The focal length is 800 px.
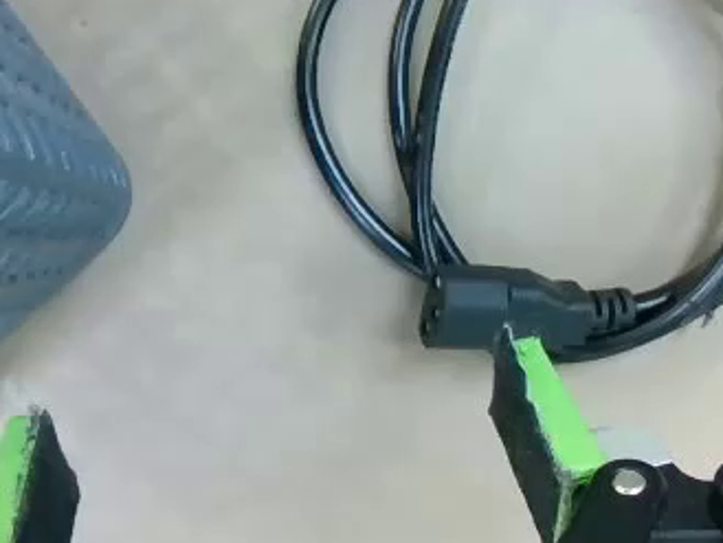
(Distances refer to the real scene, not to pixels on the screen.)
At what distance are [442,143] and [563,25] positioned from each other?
5.5 centimetres

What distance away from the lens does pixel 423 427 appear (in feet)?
0.80

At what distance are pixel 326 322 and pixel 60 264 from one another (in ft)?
0.27

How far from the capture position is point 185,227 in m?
0.24

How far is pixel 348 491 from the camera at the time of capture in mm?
245

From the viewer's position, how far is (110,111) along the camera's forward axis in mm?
239

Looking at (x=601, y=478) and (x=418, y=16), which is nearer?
(x=601, y=478)

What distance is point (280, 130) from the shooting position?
0.24 metres

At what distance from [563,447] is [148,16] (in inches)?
7.49

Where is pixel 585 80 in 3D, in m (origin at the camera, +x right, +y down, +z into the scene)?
(0.072, -0.059, 0.240)

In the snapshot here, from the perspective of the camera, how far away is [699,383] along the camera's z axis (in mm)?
244

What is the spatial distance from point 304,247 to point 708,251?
13.0 cm

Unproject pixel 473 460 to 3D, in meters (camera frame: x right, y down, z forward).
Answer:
(0.036, 0.059, 0.245)

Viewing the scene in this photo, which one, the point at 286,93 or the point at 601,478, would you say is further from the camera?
the point at 286,93

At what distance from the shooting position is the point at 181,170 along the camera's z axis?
24.1cm

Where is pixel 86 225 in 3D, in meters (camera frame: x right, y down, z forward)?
(-0.074, -0.012, 0.207)

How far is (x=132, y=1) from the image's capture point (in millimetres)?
238

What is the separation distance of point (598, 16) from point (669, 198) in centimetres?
6.2

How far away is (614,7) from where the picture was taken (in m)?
0.24

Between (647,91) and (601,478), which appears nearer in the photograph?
(601,478)

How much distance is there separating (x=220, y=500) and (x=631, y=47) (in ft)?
0.64
